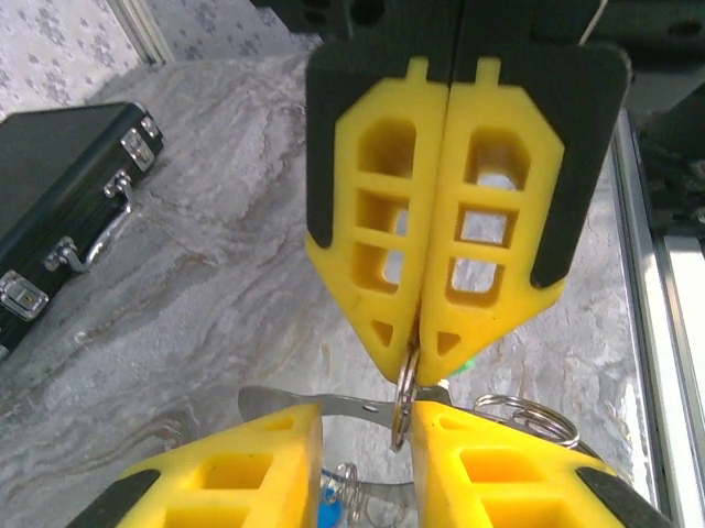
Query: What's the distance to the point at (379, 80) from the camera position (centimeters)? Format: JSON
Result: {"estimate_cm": 7.3}
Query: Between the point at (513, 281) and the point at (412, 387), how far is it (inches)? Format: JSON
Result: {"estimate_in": 1.3}
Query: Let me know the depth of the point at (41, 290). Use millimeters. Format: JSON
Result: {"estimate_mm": 373}
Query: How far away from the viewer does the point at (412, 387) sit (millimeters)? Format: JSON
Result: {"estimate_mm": 94}
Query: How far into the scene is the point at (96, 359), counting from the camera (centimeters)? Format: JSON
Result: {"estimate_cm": 34.4}
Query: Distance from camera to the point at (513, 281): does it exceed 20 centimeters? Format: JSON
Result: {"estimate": false}
